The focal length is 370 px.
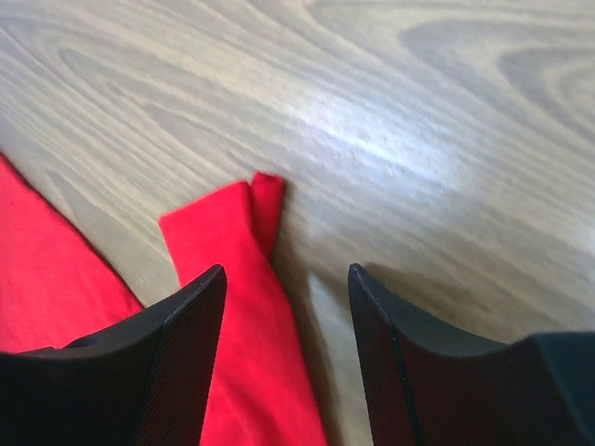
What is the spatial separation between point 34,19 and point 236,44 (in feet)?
0.724

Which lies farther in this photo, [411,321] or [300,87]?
[300,87]

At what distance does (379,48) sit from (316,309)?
0.363 ft

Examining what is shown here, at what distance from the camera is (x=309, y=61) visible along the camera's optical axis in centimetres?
15.5

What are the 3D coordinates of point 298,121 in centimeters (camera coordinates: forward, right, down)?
(16.0, -0.1, -4.6)

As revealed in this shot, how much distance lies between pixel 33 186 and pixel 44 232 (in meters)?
0.045

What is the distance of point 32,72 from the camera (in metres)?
0.295

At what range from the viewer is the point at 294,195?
6.51 inches

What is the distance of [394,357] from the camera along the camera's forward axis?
3.13 inches

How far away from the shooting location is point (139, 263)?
0.773 ft

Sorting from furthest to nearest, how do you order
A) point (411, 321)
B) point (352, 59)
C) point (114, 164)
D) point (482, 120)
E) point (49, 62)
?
1. point (49, 62)
2. point (114, 164)
3. point (352, 59)
4. point (482, 120)
5. point (411, 321)

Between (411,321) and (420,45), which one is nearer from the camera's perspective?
(411,321)

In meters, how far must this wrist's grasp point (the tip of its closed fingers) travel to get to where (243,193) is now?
0.043

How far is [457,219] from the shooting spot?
0.128 metres

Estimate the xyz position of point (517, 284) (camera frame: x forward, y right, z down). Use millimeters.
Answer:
(120, 72, 20)

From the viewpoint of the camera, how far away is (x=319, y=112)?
6.08 inches

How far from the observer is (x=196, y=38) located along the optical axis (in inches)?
7.47

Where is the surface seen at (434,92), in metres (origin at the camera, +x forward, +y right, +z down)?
(0.129, 0.048, -0.047)

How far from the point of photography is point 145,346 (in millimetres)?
75

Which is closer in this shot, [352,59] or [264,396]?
[352,59]

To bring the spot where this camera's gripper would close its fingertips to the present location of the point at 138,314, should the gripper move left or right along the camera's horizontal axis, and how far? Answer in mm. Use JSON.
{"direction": "left", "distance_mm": 37}

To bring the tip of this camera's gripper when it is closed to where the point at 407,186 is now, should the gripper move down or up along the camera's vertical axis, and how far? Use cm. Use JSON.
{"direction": "up", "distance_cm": 3.4}

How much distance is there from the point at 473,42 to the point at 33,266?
0.368 metres

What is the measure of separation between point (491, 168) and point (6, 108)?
0.401m

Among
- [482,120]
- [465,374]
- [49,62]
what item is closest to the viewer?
[465,374]

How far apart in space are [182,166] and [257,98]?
0.063 metres

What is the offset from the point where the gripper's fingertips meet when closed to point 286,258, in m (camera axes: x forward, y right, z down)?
(0.022, 0.000, -0.004)
